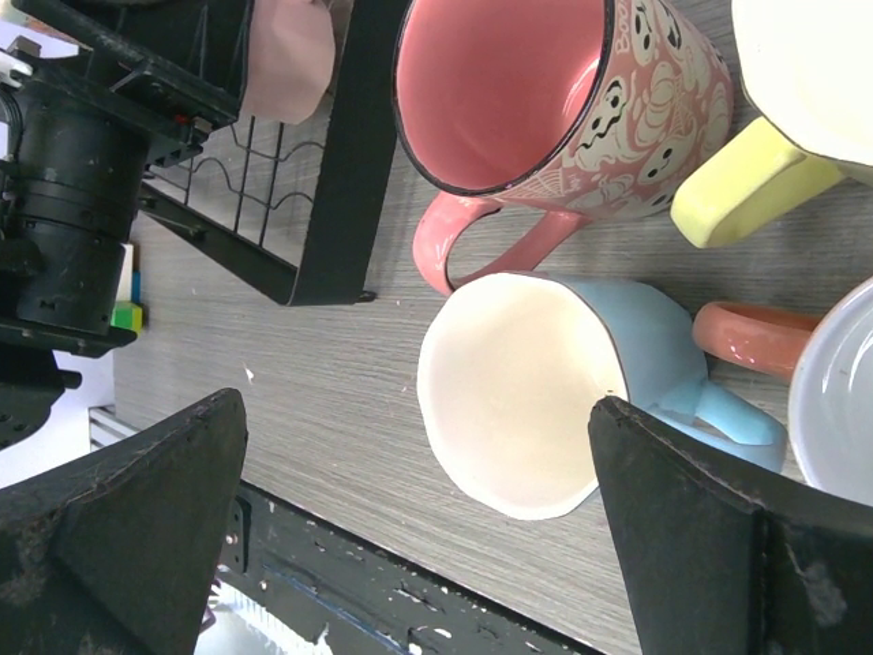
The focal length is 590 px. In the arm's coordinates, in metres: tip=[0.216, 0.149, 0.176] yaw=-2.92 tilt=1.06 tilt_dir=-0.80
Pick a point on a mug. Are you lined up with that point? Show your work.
Mug: at (542, 344)
Going straight down, the gripper lands at: (666, 365)
Gap right in the image ≈ -0.015 m
Gap up in the image ≈ 0.012 m
Image right, in the arm's axes = (cos(yaw), sin(yaw)) = (cos(-2.92), sin(-2.92)) = (-0.976, -0.220)
Image up, in the arm's axes = (-sin(yaw), cos(yaw)) = (0.220, -0.976)
Move = gap right * image right + gap up * image up = -0.015 * (-0.976, -0.220) + 0.012 * (0.220, -0.976) = (0.017, -0.008) m
Target = tip + move = (0.216, 0.149) + (0.017, -0.008) = (0.233, 0.141) m
Length of the move = sqrt(0.017^2 + (-0.008)^2) = 0.019 m
Lined up (within 0.02 m)? 0.019 < 0.02, so yes
